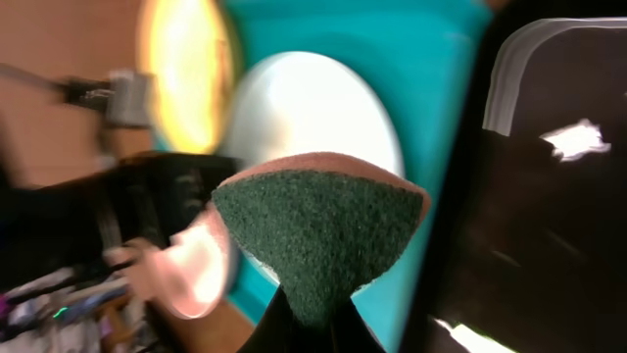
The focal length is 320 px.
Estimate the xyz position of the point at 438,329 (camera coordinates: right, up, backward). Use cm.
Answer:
(7.9, -9.5, -19.4)

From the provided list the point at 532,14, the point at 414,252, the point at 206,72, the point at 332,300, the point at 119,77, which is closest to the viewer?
the point at 332,300

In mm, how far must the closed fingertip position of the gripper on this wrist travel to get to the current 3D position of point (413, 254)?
127

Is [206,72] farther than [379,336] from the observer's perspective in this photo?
Yes

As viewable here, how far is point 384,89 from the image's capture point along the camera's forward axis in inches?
8.15

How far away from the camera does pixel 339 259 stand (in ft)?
0.24

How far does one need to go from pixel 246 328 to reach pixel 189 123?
0.831 feet

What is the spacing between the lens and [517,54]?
0.504ft

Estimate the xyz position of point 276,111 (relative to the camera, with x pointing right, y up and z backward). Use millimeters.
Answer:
(-29, 55, -273)

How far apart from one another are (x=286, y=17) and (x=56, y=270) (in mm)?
247

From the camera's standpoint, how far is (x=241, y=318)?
14.08 inches

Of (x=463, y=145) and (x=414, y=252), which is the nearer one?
(x=463, y=145)

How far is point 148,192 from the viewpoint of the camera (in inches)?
8.81

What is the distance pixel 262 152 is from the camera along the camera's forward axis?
0.974 feet

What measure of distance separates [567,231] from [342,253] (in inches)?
5.31

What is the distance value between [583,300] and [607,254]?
0.080 feet

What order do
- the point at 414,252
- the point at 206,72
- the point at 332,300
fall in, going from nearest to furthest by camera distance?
the point at 332,300
the point at 414,252
the point at 206,72

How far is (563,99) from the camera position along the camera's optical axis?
5.63 inches

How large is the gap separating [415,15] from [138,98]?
0.20 metres

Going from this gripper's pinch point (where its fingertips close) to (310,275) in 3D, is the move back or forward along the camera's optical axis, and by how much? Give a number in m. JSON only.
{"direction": "back", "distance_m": 0.022}

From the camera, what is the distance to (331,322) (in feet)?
0.22

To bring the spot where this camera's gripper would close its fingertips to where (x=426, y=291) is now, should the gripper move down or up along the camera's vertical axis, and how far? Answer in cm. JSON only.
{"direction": "down", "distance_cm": 3.8}

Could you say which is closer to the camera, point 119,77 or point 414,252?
point 414,252

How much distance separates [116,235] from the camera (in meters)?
0.22

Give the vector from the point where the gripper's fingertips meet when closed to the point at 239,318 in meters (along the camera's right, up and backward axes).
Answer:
(-0.081, -0.127, -0.264)

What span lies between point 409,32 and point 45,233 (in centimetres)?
25.4

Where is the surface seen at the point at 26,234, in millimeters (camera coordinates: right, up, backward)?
(-169, -36, -187)
